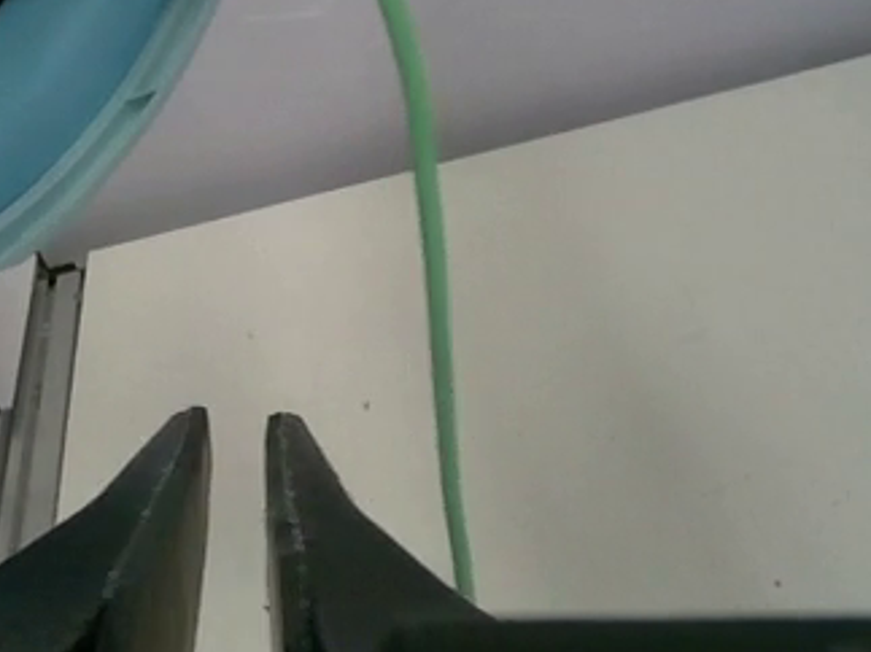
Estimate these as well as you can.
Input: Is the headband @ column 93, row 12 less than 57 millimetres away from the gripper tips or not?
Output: no
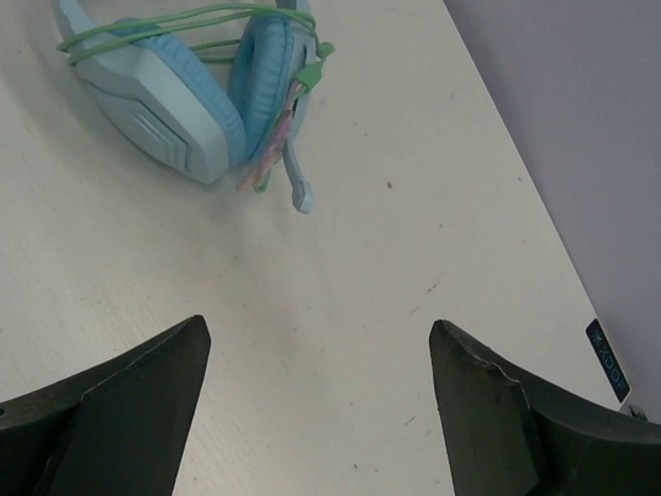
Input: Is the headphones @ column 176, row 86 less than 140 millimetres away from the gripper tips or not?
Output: no
